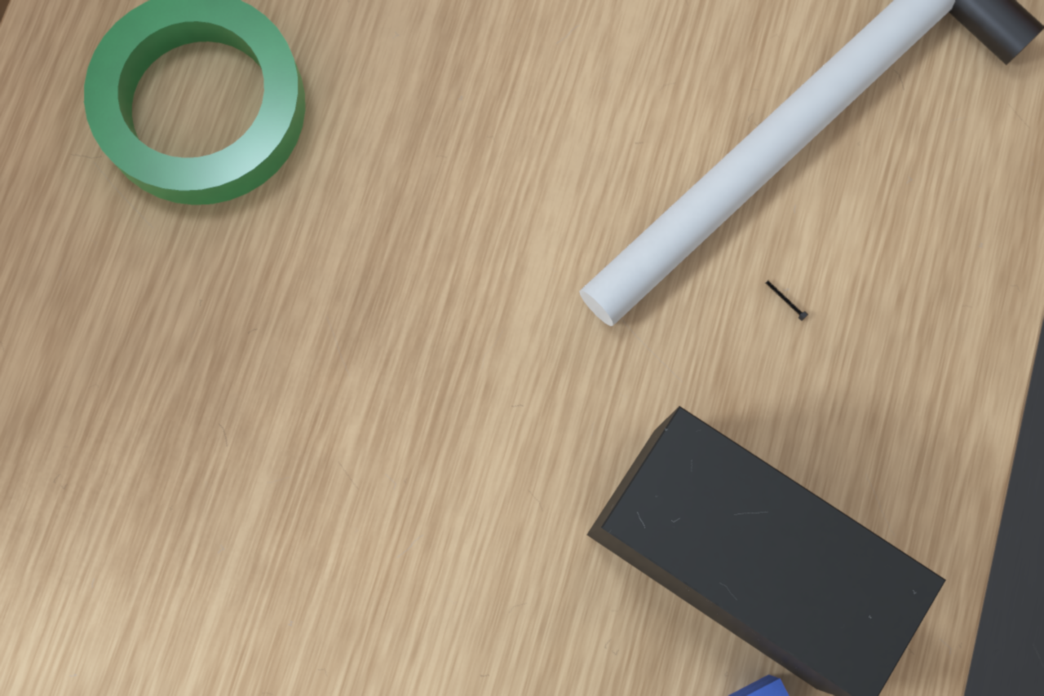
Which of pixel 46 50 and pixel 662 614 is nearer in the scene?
pixel 662 614

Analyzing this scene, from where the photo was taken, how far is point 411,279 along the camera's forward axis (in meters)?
0.617

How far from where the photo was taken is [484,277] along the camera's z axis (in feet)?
2.027

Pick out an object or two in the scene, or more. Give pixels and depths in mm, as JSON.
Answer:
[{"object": "bolt", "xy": [788, 301], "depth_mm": 614}, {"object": "box", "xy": [767, 558], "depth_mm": 503}]

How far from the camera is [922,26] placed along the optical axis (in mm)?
627

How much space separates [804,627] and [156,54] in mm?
444

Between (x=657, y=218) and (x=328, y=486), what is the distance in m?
0.219

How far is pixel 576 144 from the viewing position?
2.076 feet

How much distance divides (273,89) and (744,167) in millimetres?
248

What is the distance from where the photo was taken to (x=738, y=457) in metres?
0.512

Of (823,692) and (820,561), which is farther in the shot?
(823,692)

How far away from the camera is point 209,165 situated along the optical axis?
1.975ft

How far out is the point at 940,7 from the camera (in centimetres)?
62.8

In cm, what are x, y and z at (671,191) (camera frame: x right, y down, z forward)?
(8.0, -8.4, 62.9)

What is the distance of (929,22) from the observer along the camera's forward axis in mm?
629

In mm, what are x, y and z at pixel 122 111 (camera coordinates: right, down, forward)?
(-209, -124, 613)

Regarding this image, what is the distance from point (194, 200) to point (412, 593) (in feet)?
0.769
